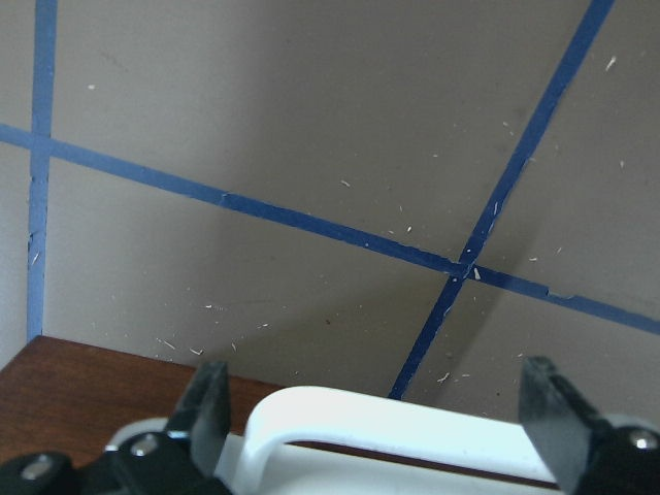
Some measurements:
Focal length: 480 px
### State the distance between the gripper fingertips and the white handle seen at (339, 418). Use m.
0.020

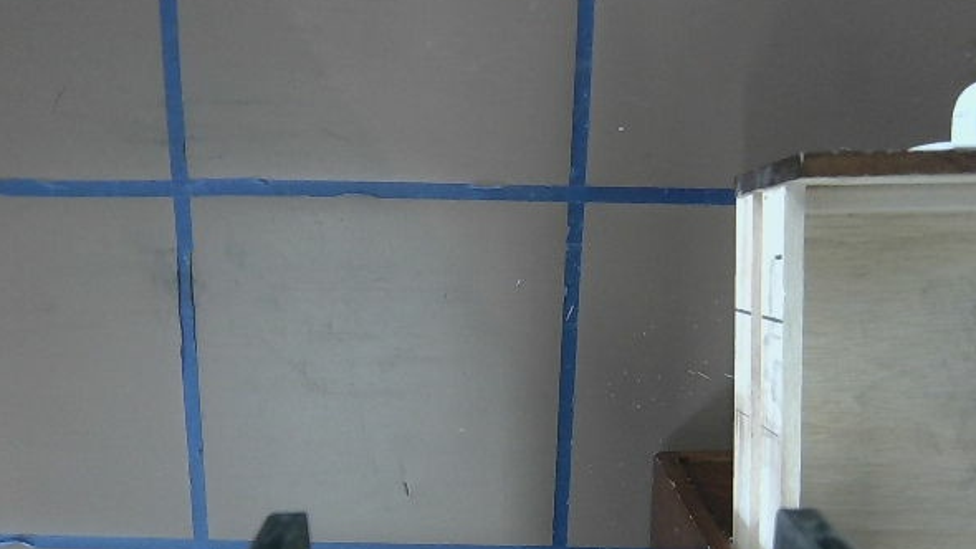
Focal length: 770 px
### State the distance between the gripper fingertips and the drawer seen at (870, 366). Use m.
0.273

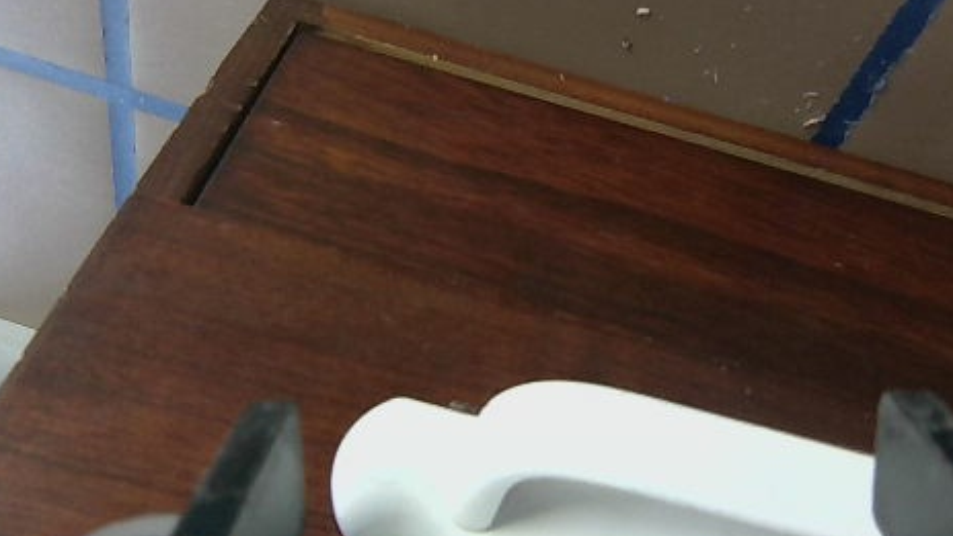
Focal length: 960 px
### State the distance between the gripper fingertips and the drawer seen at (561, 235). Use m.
0.103

